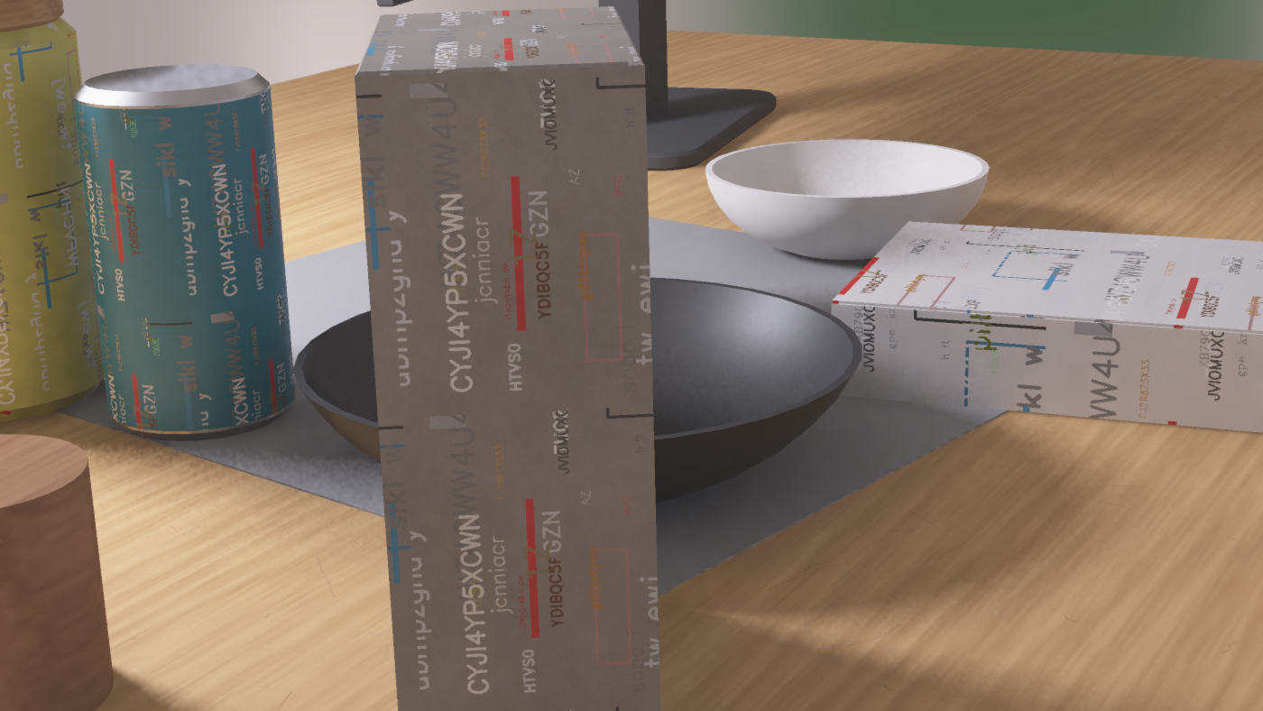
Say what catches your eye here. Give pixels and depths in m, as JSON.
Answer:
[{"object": "bowl", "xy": [843, 175], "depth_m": 0.966}, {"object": "can", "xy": [187, 249], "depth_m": 0.655}]

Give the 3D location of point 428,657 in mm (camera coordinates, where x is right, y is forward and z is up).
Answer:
(-46, 442, -68)

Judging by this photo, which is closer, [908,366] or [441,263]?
[441,263]

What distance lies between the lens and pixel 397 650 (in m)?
0.441

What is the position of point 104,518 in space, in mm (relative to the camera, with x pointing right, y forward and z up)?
(-166, 613, -51)

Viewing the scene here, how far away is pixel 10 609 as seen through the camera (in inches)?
18.25

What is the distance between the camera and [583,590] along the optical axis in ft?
1.443

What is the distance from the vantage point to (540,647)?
1.454 feet

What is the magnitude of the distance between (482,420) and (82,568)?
4.77 inches

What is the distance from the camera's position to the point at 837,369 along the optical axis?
634 millimetres

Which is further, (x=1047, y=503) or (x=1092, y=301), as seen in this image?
(x=1092, y=301)

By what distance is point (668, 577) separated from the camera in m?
0.556

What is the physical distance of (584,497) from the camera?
0.433 meters

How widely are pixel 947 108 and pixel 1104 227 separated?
0.330 metres

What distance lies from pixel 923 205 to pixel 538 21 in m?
0.412

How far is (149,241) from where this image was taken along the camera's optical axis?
0.653m

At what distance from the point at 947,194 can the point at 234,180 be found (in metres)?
0.340

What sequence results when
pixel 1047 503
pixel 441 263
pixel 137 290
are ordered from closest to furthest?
pixel 441 263 < pixel 1047 503 < pixel 137 290
